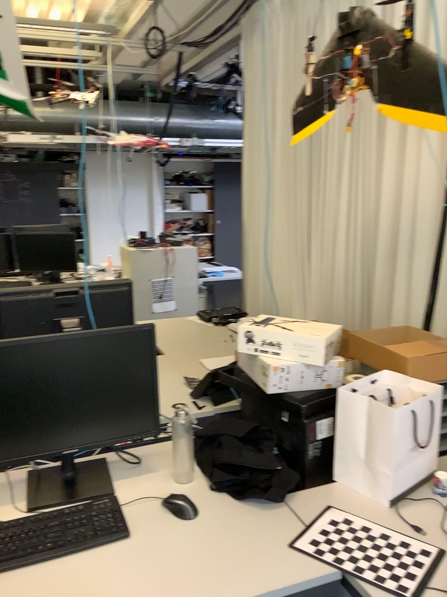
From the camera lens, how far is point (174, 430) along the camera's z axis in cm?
206

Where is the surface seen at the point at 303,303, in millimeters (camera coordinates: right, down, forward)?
(507, 34, 3397)

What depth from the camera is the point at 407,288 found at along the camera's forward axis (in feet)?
8.02

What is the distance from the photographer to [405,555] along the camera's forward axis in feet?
4.29

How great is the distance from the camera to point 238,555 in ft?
4.34

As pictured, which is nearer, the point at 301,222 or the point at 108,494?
the point at 108,494

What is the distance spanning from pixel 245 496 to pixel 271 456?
0.14 metres

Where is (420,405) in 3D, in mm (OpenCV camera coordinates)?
(608, 330, 1661)

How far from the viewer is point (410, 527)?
1.42 m

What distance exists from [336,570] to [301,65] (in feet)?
8.93

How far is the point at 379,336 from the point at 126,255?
303cm

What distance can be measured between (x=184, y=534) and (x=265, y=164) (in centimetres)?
281

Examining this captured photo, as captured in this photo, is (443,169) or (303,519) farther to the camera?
(443,169)

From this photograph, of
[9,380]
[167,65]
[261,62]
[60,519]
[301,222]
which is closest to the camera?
[60,519]

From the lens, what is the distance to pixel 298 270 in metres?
3.45

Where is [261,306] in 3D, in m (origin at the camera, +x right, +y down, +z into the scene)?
(0.27, 0.06, 3.94)

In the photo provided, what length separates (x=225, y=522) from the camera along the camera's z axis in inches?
57.3

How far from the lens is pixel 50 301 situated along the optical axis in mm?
2190

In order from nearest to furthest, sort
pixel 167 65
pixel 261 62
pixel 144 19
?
pixel 261 62, pixel 144 19, pixel 167 65

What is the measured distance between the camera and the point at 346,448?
1.61m

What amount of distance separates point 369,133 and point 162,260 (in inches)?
97.1

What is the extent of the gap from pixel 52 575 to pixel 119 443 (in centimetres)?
49

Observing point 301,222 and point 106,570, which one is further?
point 301,222
